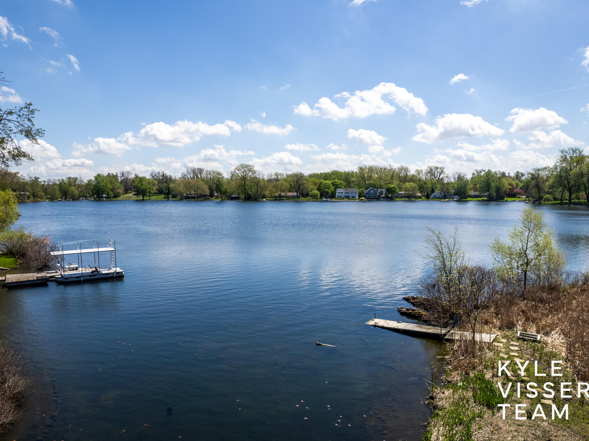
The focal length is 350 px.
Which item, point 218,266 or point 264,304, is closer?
point 264,304

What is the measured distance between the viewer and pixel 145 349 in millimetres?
16810

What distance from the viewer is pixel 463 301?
19.7 meters

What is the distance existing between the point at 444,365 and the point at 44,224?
3161 inches

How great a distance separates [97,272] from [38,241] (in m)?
13.9

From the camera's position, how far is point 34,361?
15456 mm

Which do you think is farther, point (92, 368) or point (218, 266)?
point (218, 266)

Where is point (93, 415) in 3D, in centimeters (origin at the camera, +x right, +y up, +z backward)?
(-692, -672, -1186)

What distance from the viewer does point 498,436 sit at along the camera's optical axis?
33.9 feet

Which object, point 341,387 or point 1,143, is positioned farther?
point 1,143

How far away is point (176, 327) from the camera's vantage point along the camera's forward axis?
19629 mm

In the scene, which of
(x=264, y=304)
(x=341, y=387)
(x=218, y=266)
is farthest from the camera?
(x=218, y=266)

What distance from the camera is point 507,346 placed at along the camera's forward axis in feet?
51.8

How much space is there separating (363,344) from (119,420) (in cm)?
1157

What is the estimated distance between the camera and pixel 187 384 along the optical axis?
13923 millimetres

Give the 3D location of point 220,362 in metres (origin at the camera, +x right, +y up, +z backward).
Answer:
(-3.37, -6.44, -15.73)

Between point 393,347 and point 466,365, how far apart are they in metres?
3.97

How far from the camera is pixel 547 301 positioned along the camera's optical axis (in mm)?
22542

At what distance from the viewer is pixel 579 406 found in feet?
36.6

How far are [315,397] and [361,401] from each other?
1.71m

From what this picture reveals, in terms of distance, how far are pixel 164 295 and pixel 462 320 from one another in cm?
1970

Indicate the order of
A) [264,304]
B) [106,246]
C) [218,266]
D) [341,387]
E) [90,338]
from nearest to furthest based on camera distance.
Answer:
1. [341,387]
2. [90,338]
3. [264,304]
4. [218,266]
5. [106,246]

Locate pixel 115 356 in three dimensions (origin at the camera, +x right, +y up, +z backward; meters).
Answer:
(-8.38, -6.36, -16.15)
